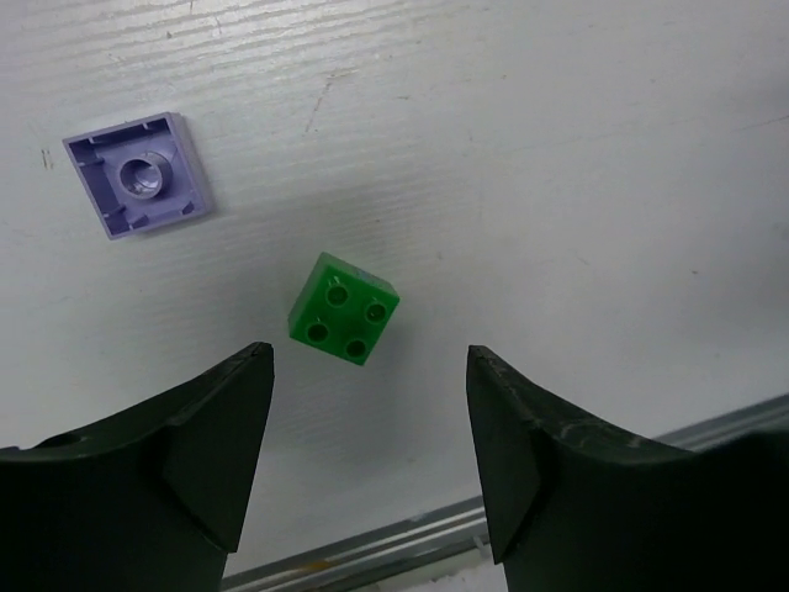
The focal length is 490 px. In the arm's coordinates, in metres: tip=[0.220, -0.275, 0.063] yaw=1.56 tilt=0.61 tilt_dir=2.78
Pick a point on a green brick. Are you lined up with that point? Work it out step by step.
Green brick: at (343, 307)
Going straight down, the gripper lands at: (350, 317)
Gap right in the image ~ -0.003 m
Gap up in the image ~ 0.004 m
Image right, in the arm's axes = (cos(yaw), sin(yaw)) = (cos(1.56), sin(1.56)) = (0.011, 1.000)
Image up, in the arm's axes = (-sin(yaw), cos(yaw)) = (-1.000, 0.011)
Move = gap right * image right + gap up * image up = -0.003 * (0.011, 1.000) + 0.004 * (-1.000, 0.011) = (-0.004, -0.003) m
Target = tip + move = (0.220, -0.275) + (-0.004, -0.003) = (0.216, -0.278) m
Distance to move = sqrt((-0.004)**2 + (-0.003)**2) = 0.005 m
Lined up (within 0.02 m)? 0.005 < 0.02, so yes
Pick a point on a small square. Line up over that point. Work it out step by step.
Small square: at (138, 167)
Going straight down, the gripper lands at: (350, 317)
Gap right in the image ~ -0.067 m
Gap up in the image ~ 0.055 m
Image right, in the arm's axes = (cos(yaw), sin(yaw)) = (cos(1.56), sin(1.56)) = (0.011, 1.000)
Image up, in the arm's axes = (-sin(yaw), cos(yaw)) = (-1.000, 0.011)
Move = gap right * image right + gap up * image up = -0.067 * (0.011, 1.000) + 0.055 * (-1.000, 0.011) = (-0.056, -0.066) m
Target = tip + move = (0.220, -0.275) + (-0.056, -0.066) = (0.164, -0.341) m
Distance to move = sqrt((-0.056)**2 + (-0.066)**2) = 0.087 m
Lined up already (within 0.02 m)? 0.087 >= 0.02, so no
